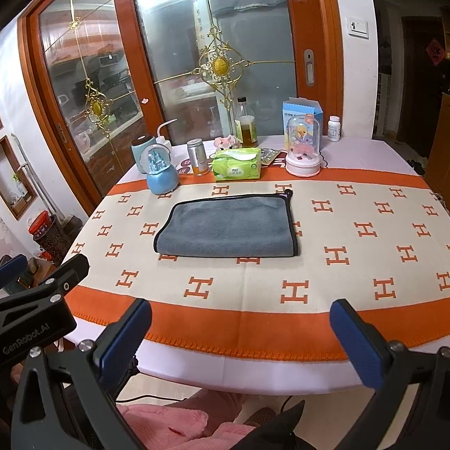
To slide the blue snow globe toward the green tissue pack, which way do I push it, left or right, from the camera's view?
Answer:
right
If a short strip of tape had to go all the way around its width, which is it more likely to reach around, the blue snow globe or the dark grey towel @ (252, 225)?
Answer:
the blue snow globe
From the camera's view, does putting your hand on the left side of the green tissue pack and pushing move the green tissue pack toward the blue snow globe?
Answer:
no
